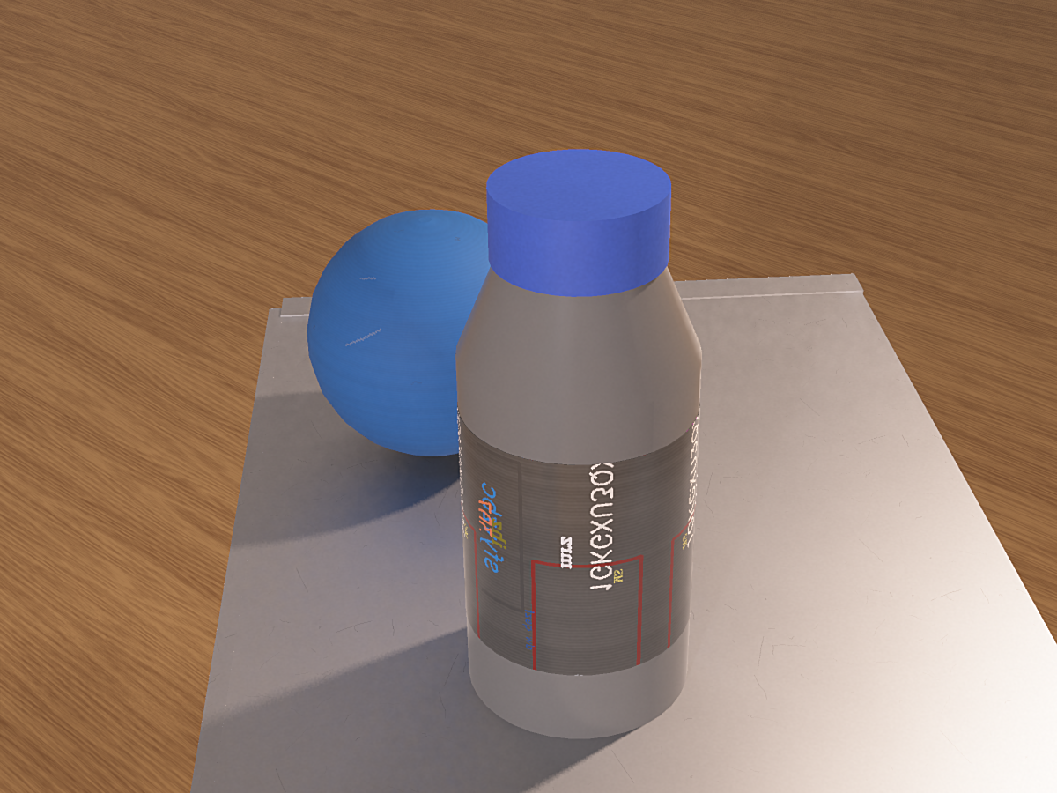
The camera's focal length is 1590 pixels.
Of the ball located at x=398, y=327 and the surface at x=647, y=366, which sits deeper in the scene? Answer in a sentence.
From the camera's viewpoint, the farther of the ball located at x=398, y=327 and the surface at x=647, y=366 is the ball located at x=398, y=327.
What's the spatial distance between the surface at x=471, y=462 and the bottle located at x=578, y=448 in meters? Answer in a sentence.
The distance from the surface at x=471, y=462 to the bottle located at x=578, y=448 is 0.023m.
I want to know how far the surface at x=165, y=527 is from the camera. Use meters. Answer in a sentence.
In camera coordinates, the surface at x=165, y=527 has a depth of 1.269m.
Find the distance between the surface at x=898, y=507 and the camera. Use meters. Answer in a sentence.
The range from the camera to the surface at x=898, y=507 is 0.353m.
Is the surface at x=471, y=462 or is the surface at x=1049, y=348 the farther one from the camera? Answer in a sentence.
Of the two, the surface at x=471, y=462 and the surface at x=1049, y=348, the farther is the surface at x=1049, y=348.
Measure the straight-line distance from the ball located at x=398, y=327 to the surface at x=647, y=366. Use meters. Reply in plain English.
Straight-line distance, the ball located at x=398, y=327 to the surface at x=647, y=366: 0.095m.
